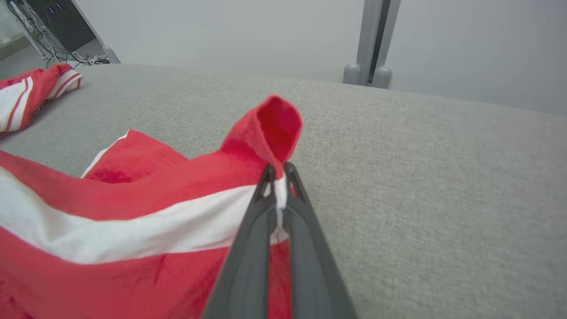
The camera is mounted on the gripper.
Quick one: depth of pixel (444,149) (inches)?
Roughly 7.2 in
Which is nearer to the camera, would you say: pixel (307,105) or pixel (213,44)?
Pixel (307,105)
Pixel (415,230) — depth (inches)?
Roughly 5.6 in
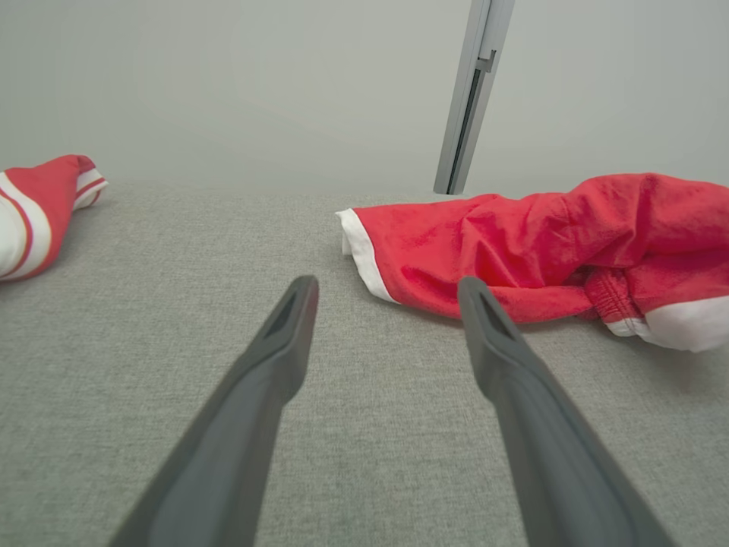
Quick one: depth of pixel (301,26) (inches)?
Roughly 22.3 in
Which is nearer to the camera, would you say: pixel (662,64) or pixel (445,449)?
Pixel (445,449)
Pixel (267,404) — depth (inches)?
Roughly 2.9 in
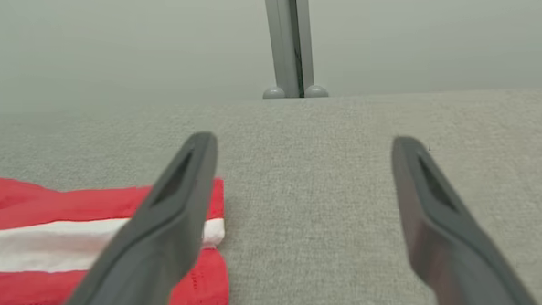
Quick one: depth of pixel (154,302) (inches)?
Roughly 2.9 in
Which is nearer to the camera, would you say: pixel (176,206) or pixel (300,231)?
Pixel (176,206)
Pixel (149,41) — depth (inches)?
Roughly 28.9 in
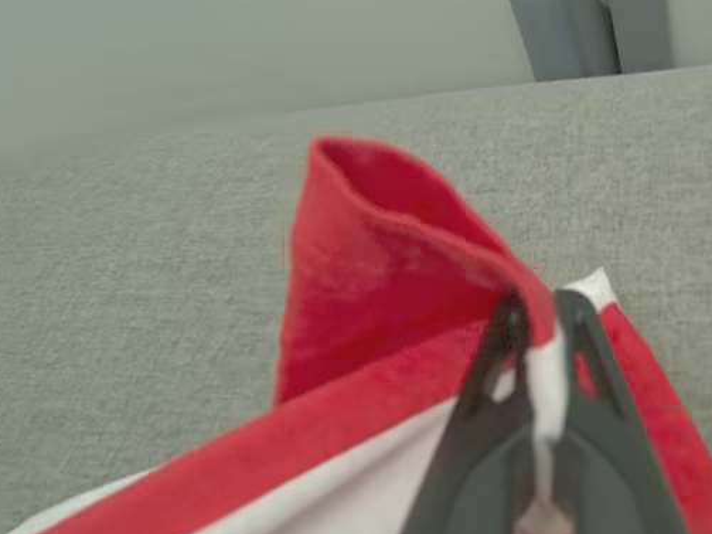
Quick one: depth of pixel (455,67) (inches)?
Roughly 21.4 in
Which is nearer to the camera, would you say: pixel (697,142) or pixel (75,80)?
Pixel (697,142)
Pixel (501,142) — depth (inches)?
Roughly 8.6 in
